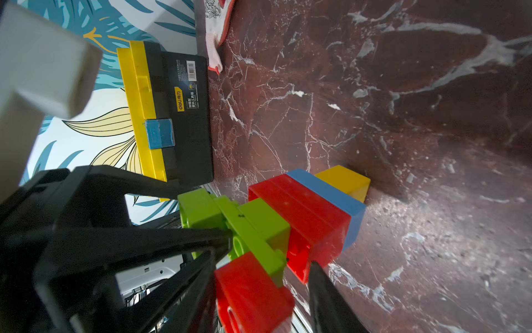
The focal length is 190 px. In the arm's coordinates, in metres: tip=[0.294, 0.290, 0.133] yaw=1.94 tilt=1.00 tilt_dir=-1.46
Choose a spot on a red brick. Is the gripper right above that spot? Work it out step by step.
Red brick: pixel (253, 288)
Where the gripper would land: (300, 250)
Gap right in the picture ≈ 0.012 m (as if seen from straight overhead; perspective puts the point's pixel left of the landing spot)
Gap up in the picture ≈ 0.006 m (as if seen from straight overhead; perspective puts the point's pixel below the landing spot)
Picture right, in the arm's axes = (cos(yaw), sin(yaw)) = (cos(1.94), sin(1.94)) = (-0.361, 0.933)
Picture up, in the arm's axes = (-sin(yaw), cos(yaw)) = (-0.933, -0.361)
Move = gap right × picture right + gap up × picture up = 0.012 × (-0.361, 0.933) + 0.006 × (-0.933, -0.361) = (-0.010, 0.009) m
Goal = tip + move = (0.294, 0.290) + (-0.010, 0.009) = (0.284, 0.299) m
Distance to move = √((-0.010)² + 0.009²) = 0.013 m
Lined up (within 0.02 m)? 0.013 < 0.02, so yes
